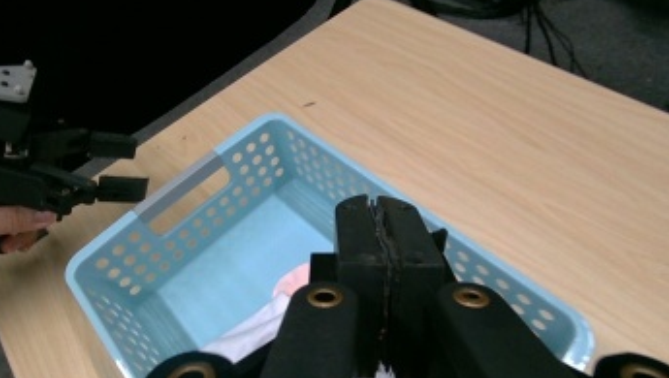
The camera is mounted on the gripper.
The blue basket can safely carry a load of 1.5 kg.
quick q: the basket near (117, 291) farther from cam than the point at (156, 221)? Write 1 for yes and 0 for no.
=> 0
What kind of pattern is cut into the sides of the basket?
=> Rows of round holes
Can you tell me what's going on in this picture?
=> A black gripper reaches over a light blue plastic basket with some pale fabric in it on a wooden table, while another black gripper sits off to the left near someone's fingers.
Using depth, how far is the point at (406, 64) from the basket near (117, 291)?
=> 0.395 m.
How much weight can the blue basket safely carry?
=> The blue basket can safely carry 1.5 kg.
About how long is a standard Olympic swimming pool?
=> An Olympic swimming pool is 50 metres long.
